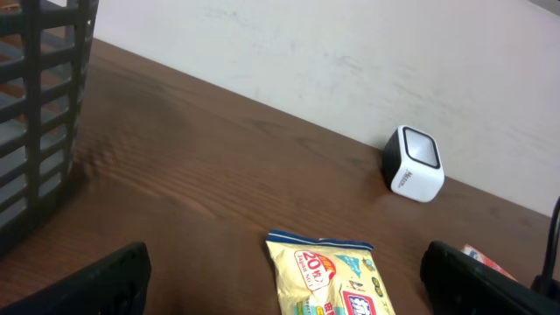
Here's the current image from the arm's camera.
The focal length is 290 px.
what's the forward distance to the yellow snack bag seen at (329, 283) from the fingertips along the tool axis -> approx. 10.7 cm
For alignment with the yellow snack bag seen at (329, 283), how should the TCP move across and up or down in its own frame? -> 4.3 cm right, then 13.9 cm down
